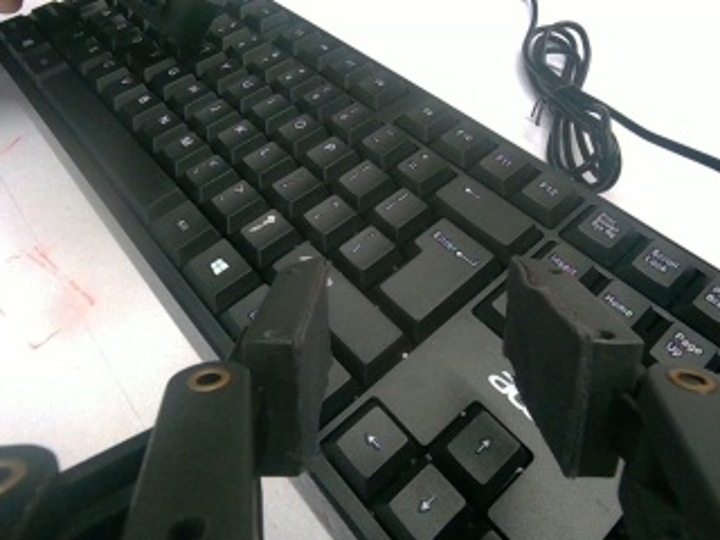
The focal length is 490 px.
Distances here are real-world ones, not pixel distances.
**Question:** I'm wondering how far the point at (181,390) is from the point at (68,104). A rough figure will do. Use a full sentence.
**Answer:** The distance from the point at (68,104) to the point at (181,390) is 198 mm.

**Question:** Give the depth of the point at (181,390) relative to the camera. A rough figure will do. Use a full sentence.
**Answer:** The point at (181,390) sits 67 mm from the camera.

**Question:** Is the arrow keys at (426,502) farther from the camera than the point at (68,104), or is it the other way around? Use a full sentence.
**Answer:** Of the two, the arrow keys at (426,502) and the point at (68,104), the farther is the point at (68,104).

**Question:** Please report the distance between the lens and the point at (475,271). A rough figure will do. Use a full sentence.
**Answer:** The z-distance from the camera to the point at (475,271) is 145 mm.

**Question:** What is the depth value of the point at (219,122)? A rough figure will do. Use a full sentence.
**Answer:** From the lens, the point at (219,122) is about 196 mm away.

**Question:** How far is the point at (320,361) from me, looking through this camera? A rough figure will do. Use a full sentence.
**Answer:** The point at (320,361) is at a depth of 87 mm.

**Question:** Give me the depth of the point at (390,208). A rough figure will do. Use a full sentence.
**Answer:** Relative to the camera, the point at (390,208) sits at a depth of 161 mm.

